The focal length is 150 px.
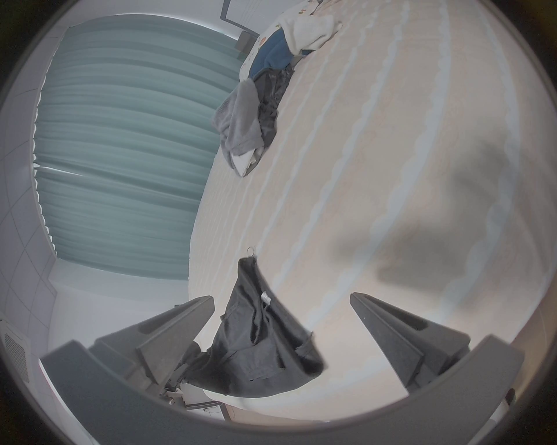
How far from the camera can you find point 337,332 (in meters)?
0.123

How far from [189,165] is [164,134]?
0.408m

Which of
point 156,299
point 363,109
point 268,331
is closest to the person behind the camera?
point 363,109

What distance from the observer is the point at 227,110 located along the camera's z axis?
1.001ft

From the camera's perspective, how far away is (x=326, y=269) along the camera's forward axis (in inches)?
5.97

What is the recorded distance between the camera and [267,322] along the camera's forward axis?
0.634 ft

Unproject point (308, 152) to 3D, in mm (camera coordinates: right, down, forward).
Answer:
(44, -103, 205)

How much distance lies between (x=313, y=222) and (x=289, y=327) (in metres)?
0.138

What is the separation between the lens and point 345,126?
156 mm

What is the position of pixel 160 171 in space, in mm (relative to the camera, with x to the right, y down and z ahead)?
(-1211, -537, 1257)

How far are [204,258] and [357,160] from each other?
2.392ft

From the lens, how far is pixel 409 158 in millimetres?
97

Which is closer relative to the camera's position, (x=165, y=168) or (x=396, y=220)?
(x=396, y=220)

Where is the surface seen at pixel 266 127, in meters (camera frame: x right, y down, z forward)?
(-0.025, -0.208, 0.292)

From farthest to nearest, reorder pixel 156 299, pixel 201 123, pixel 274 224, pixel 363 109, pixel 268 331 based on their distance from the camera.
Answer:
pixel 156 299 → pixel 201 123 → pixel 274 224 → pixel 268 331 → pixel 363 109

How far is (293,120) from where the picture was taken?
253mm

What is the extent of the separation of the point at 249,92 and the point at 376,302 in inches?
16.76

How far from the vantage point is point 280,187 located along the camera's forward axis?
0.249 metres

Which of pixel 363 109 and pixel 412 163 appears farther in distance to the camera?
pixel 363 109

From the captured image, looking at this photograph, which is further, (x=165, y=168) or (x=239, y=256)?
(x=165, y=168)

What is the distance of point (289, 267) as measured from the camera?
19.8cm

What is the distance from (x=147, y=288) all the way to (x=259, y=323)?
2.826 m

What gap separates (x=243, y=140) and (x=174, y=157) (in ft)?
4.742
